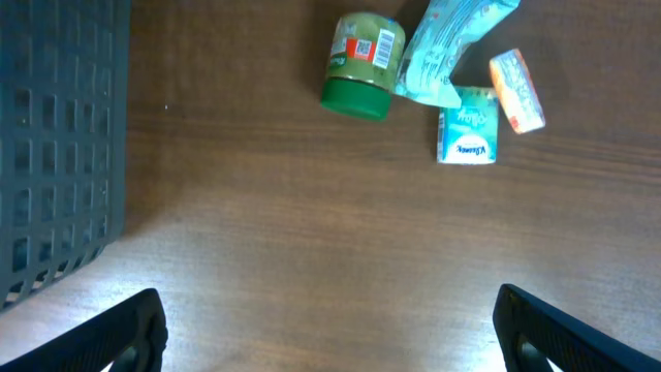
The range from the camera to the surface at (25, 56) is 0.232 m.
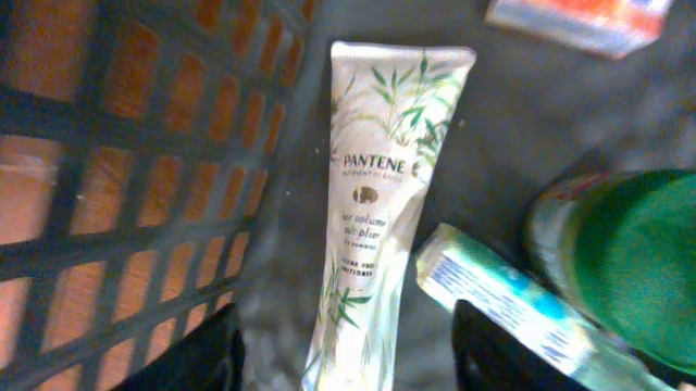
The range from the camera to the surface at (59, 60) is 0.085 m.
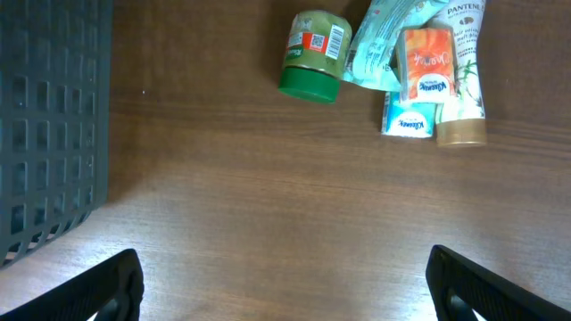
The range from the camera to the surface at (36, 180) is 0.263 m.
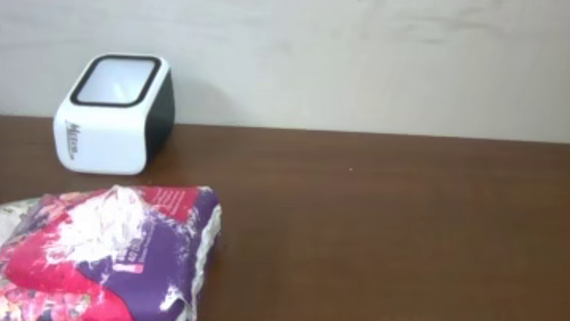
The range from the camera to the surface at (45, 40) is 0.646 m.
